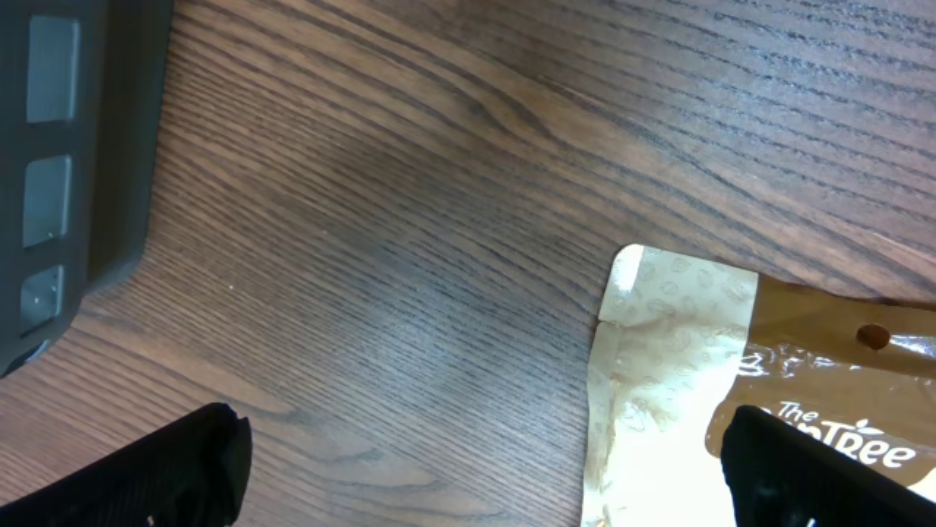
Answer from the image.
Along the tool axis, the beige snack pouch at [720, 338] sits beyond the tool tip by 6 cm.
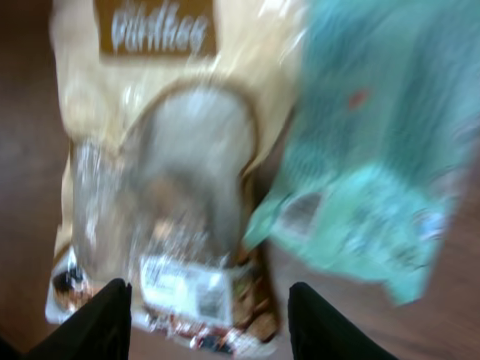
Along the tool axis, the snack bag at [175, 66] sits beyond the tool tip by 11 cm.
